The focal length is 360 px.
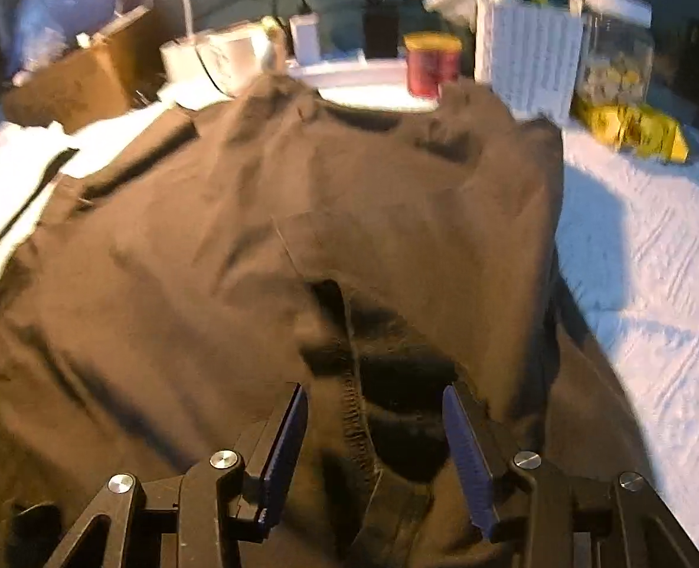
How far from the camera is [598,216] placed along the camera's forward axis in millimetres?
195

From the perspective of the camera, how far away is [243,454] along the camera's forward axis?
0.079 metres

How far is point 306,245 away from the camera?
0.628ft

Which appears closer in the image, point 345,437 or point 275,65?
point 345,437

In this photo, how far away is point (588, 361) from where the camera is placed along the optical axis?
120 mm

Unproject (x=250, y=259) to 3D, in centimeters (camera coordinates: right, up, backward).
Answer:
(-5.4, 1.3, -19.4)

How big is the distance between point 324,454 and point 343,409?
19mm

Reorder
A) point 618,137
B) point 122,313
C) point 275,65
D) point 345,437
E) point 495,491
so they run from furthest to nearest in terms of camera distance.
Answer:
point 275,65, point 618,137, point 122,313, point 345,437, point 495,491

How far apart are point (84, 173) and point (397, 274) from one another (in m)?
0.374

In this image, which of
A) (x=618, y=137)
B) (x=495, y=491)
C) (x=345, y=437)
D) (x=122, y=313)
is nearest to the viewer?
(x=495, y=491)

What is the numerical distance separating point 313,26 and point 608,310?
0.389m

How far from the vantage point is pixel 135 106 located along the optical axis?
1.352 feet

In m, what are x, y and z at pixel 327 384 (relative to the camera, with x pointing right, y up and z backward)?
(-0.009, -0.040, -0.142)

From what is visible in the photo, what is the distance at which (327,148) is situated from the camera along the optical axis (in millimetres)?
265

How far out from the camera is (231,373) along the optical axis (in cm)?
14.7

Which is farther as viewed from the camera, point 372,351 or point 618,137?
point 618,137

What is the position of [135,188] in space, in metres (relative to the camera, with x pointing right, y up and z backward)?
(-0.182, 0.082, -0.263)

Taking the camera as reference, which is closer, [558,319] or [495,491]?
[495,491]

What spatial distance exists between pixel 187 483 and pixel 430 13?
424 millimetres

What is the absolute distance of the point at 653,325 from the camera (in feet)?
0.457

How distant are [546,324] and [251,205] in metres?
0.182

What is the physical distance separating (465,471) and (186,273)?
0.574ft

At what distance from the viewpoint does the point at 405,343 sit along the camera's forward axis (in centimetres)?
13.9
